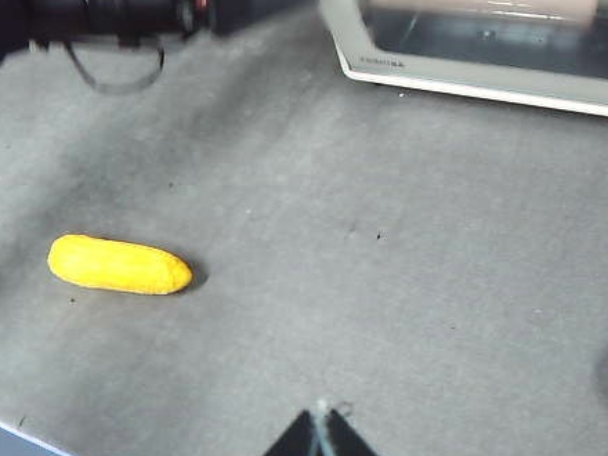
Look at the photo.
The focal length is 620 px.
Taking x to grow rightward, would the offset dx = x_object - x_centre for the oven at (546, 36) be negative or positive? positive
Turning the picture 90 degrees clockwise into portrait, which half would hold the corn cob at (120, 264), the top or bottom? top
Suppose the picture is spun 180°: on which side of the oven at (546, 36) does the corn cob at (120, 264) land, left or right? right
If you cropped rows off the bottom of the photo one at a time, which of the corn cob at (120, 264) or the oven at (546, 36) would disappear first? the corn cob
